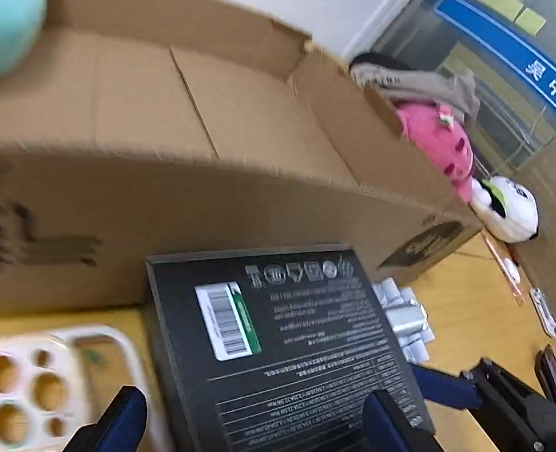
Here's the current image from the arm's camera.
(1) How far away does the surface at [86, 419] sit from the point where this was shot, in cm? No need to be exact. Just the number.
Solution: 9
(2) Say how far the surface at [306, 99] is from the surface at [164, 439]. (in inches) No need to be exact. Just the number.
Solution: 16
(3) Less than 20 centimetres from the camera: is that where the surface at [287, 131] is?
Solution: no
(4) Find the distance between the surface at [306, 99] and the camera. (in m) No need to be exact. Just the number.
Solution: 0.43
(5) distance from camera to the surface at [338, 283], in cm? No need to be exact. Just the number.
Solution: 15
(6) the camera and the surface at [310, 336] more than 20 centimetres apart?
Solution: no
